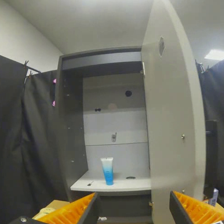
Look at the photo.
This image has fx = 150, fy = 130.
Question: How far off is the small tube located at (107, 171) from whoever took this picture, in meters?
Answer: 0.541

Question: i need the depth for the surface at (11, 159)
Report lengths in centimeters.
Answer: 88.8

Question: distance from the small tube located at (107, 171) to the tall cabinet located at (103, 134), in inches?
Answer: 11.4

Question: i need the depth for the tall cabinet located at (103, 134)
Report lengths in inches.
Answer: 31.5

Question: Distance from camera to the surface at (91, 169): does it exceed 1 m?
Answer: no

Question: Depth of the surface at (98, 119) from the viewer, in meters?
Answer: 0.822

